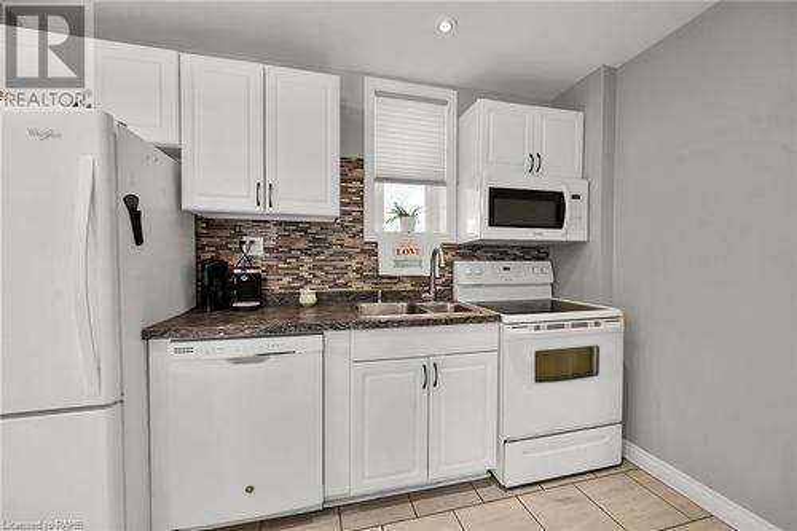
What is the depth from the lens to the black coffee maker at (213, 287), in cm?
192.5
